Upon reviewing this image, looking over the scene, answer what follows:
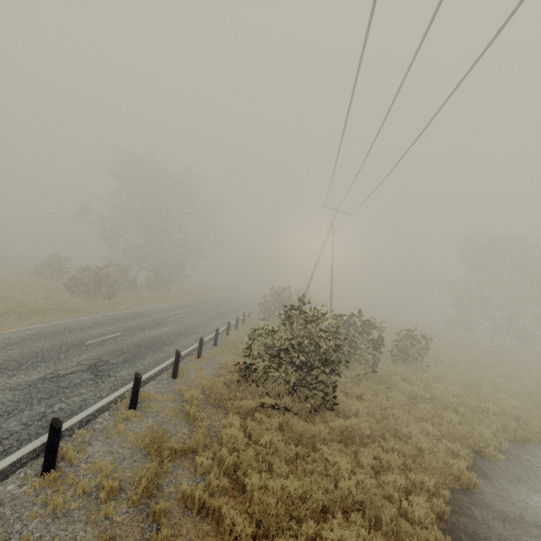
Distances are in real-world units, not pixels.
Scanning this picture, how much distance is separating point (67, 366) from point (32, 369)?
0.88m

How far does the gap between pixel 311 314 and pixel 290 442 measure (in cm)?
375

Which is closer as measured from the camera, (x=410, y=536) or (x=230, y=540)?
(x=230, y=540)

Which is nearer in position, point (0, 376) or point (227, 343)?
point (0, 376)

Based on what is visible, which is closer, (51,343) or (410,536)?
(410,536)

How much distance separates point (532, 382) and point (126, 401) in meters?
23.0

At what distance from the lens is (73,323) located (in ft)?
47.1

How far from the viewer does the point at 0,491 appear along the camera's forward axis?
451 cm

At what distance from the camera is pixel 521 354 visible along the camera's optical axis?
3170 cm

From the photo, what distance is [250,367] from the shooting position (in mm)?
9414

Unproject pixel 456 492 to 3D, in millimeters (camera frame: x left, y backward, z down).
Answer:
(-4590, -6691, 5489)

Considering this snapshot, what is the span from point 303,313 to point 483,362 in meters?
21.2

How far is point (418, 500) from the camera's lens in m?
5.72

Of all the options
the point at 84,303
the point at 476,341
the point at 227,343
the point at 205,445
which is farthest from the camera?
the point at 476,341

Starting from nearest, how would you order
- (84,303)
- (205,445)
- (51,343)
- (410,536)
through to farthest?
(410,536) < (205,445) < (51,343) < (84,303)

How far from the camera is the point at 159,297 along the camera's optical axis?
29.7 meters

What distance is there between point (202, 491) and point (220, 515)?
0.51m

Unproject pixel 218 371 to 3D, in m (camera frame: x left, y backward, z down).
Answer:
(2.02, -10.49, 3.92)

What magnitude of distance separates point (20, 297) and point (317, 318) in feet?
69.6

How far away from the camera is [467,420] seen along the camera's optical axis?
33.1ft

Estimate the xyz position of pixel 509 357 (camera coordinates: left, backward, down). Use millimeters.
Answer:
(-22429, -25406, 8217)

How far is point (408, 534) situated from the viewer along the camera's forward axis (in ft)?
16.1

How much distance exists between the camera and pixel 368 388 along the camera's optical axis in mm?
12062
